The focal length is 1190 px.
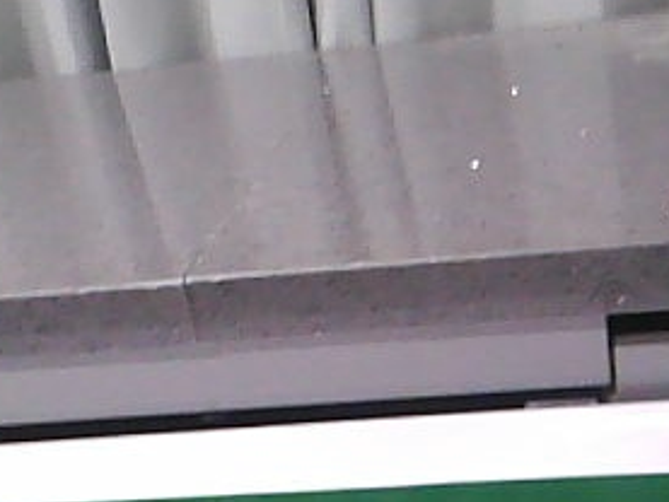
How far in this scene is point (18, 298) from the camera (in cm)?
66.1

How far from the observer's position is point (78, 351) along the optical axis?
0.669 metres

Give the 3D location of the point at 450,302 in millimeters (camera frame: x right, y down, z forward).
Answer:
(61, 27, 625)

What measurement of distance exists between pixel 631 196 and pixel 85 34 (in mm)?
756

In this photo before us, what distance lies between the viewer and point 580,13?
1.152 metres

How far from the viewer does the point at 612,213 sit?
643mm

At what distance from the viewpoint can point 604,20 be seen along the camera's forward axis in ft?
3.719

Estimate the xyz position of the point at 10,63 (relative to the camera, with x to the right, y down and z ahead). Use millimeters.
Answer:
(-345, -199, 1305)

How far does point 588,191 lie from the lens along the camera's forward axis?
68.3 centimetres

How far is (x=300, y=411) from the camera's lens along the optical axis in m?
0.677

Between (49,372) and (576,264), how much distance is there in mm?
304

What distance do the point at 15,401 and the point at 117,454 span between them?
7.5 centimetres

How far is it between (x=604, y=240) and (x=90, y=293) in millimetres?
277

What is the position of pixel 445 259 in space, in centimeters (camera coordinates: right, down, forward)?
(5.8, 0.4, 61.9)

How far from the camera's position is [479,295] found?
2.037 ft

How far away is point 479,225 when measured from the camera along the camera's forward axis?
65.8 centimetres

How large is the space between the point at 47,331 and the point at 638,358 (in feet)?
1.070

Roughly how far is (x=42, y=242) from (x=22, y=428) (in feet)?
0.377
